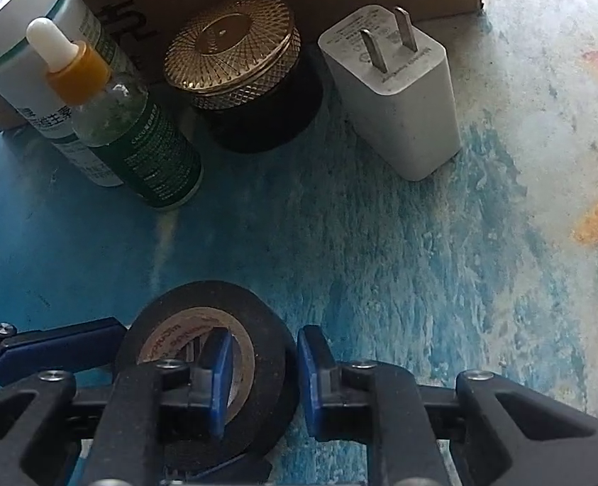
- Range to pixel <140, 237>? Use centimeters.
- 21.3cm.
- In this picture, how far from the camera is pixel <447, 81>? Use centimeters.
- 15.1cm.
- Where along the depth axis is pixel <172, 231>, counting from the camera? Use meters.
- 0.209m.
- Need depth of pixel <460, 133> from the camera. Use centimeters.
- 18.5cm.
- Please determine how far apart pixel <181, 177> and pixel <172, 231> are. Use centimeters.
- 2.2cm.
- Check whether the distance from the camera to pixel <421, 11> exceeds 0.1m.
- Yes.
